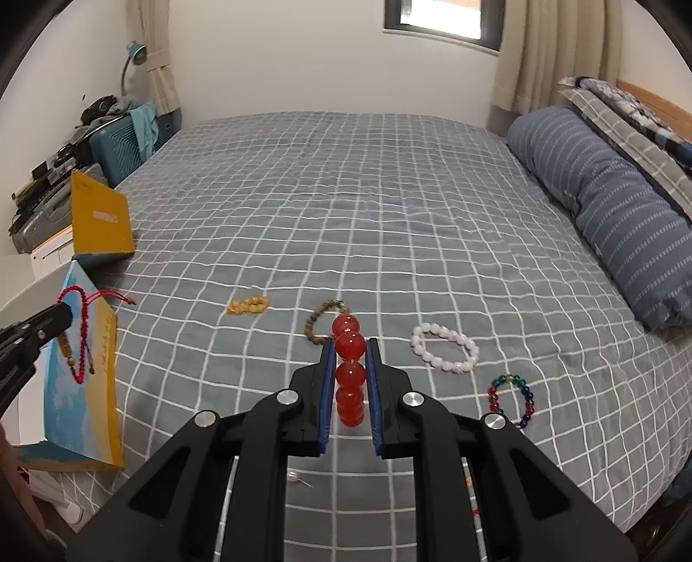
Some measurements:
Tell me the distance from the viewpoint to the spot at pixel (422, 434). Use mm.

60

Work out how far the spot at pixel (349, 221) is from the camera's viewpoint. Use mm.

471

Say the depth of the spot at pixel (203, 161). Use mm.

727

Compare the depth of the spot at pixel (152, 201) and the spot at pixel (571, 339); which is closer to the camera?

spot at pixel (571, 339)

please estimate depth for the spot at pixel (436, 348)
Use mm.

284

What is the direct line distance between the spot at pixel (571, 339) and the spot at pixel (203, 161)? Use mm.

1049

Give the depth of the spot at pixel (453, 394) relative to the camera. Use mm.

245

